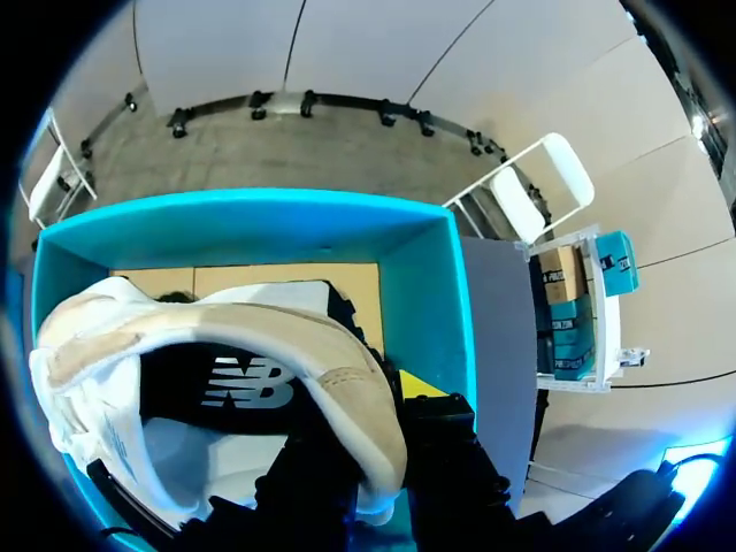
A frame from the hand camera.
At what distance from the camera does the surface at (466, 229) appear?
Answer:
approx. 140.1 centimetres
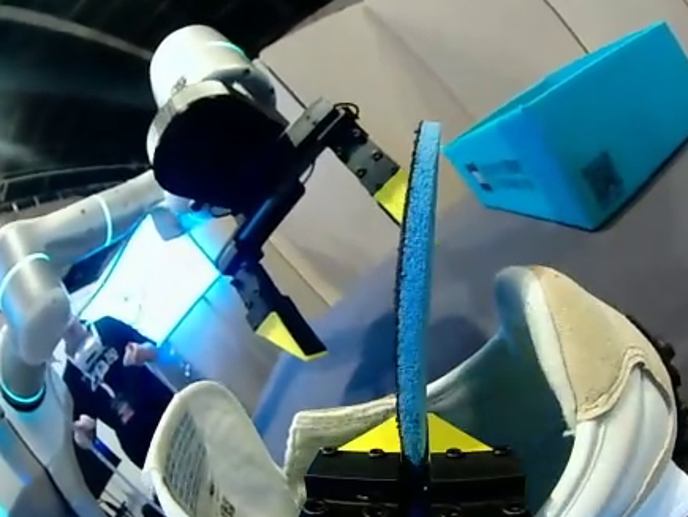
At what distance from the camera does the surface at (427, 119) appear?
Answer:
approx. 161.0 centimetres
